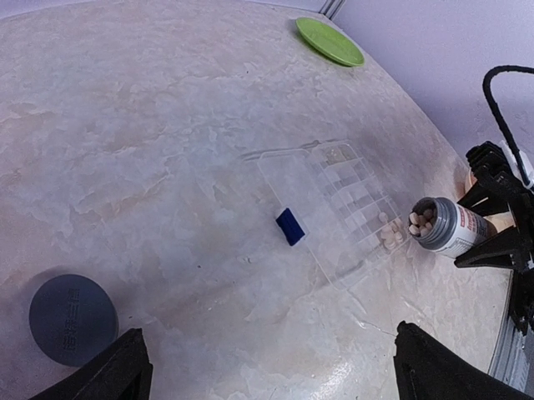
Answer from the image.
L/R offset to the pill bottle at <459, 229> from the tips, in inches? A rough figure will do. right 7 in
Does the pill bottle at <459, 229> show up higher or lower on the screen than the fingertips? higher
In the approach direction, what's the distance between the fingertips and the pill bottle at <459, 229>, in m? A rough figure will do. approximately 0.13 m
